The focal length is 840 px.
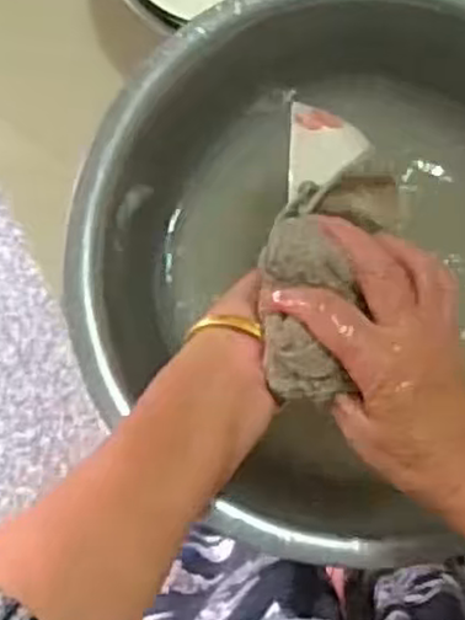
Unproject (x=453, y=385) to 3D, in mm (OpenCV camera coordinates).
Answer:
(106, 36, 398)

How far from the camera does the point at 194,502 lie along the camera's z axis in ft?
1.243

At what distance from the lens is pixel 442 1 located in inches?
19.01

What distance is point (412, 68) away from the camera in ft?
1.922

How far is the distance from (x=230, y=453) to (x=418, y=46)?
1.089 ft

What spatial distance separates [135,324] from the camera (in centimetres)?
56.5

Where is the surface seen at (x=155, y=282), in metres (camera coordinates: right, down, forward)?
(-0.049, -0.019, 0.571)

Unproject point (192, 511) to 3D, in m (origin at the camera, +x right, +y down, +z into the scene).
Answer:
(-0.016, 0.087, 0.379)

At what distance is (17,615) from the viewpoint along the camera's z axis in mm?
324

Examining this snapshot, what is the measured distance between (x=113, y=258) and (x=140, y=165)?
6.2cm

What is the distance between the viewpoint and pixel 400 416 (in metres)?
0.388

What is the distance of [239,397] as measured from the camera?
411 millimetres

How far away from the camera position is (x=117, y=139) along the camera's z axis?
1.666ft

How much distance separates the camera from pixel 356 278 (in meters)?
0.398
